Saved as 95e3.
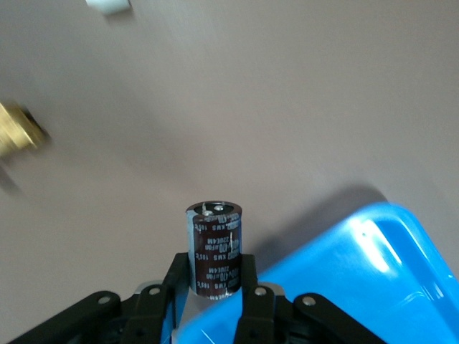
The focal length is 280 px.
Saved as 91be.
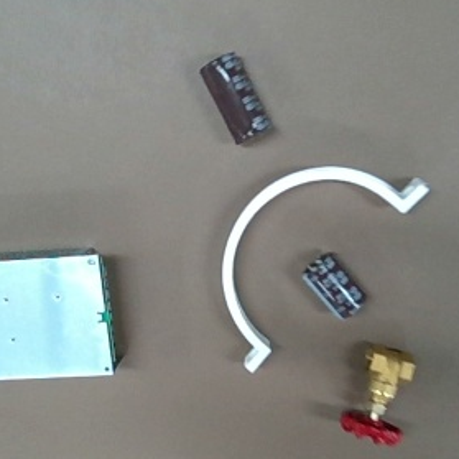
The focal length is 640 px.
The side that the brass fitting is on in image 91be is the right.
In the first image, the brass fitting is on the left.
